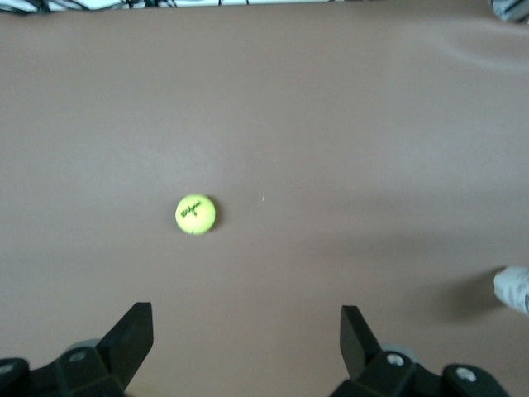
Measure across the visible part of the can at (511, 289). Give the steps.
Physical size: about 7.9 cm
Endpoints: (511, 265), (511, 308)
Size in pixels = 308 - 265 = 43 px
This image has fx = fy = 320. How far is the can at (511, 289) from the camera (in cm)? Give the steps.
Distance from the camera = focal length * physical size / size in pixels = 320 * 7.9 / 43 = 58.8 cm
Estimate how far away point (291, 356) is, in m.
0.61
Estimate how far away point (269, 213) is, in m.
0.60
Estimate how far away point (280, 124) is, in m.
0.59
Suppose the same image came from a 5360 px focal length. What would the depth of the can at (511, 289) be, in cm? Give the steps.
Distance from the camera = focal length * physical size / size in pixels = 5360 * 7.9 / 43 = 984.7 cm
